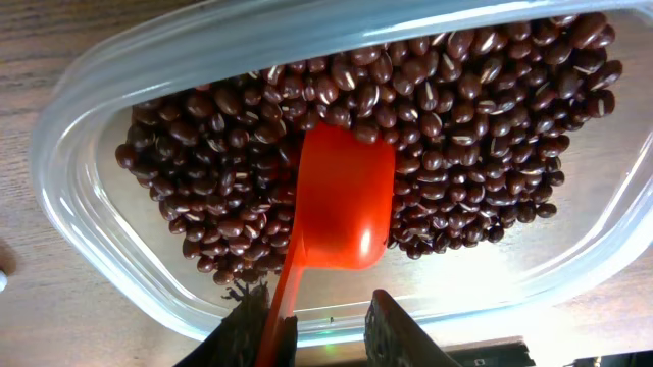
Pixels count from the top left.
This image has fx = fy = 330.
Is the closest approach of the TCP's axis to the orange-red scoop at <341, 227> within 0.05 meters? yes
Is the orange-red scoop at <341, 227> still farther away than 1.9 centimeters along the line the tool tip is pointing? no
